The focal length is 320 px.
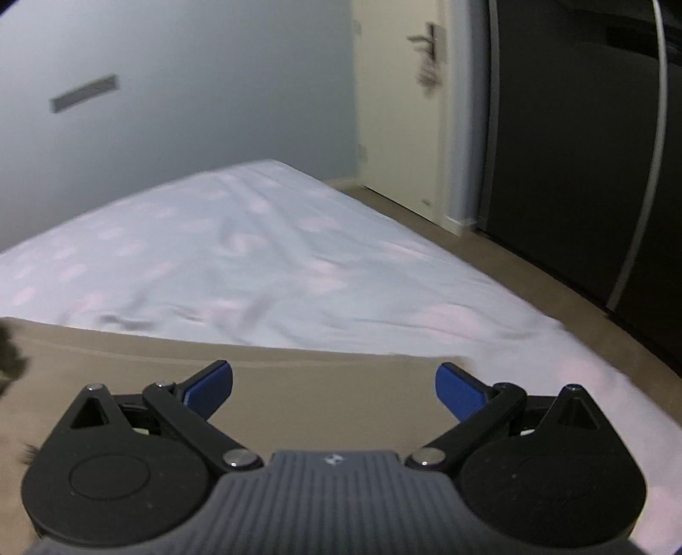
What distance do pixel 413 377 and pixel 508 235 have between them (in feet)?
4.209

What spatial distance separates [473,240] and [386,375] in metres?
1.283

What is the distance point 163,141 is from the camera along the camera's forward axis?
53.23 inches

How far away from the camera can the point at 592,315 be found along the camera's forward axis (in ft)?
2.942

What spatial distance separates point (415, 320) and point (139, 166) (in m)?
1.649

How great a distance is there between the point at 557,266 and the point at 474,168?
560mm

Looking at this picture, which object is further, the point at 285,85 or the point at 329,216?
the point at 285,85

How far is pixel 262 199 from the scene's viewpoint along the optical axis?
64.0cm

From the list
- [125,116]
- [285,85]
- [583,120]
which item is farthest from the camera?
[285,85]

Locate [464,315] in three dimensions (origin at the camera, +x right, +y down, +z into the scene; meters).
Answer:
(0.127, 0.037, 0.309)

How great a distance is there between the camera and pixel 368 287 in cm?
36.1

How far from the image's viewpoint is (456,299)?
1.082 ft

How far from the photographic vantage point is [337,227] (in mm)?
494

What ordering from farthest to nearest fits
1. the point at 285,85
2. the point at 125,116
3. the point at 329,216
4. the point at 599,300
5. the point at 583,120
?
the point at 285,85
the point at 125,116
the point at 599,300
the point at 583,120
the point at 329,216

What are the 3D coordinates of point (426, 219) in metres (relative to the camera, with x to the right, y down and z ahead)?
(0.434, -0.297, 1.578)

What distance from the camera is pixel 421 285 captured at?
0.354 m

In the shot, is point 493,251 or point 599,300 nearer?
point 599,300

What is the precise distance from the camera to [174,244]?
0.516 m

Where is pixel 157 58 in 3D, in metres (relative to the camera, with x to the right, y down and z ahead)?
(-0.909, -1.116, 1.132)

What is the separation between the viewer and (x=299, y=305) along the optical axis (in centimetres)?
34.6

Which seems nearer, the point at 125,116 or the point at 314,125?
the point at 125,116

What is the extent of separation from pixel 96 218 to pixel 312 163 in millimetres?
1256

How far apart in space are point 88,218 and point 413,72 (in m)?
1.492
